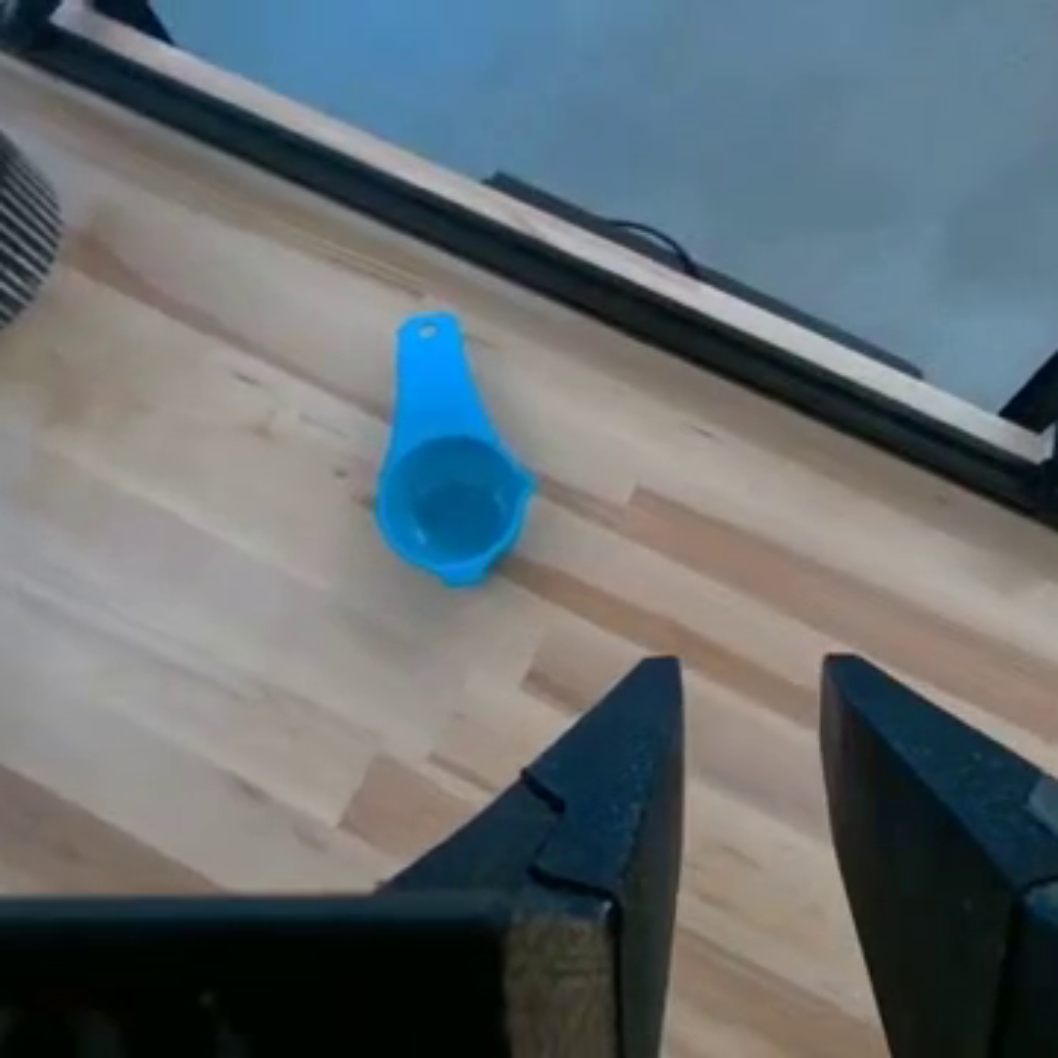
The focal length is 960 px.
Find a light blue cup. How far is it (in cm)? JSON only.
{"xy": [454, 480], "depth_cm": 44.6}
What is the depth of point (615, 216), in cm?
147.7
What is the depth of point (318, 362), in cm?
48.5
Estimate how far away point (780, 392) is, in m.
0.48
